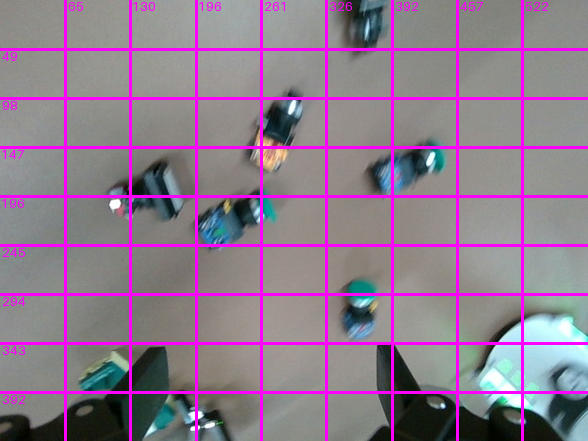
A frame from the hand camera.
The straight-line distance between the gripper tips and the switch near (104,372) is 33.0 centimeters.
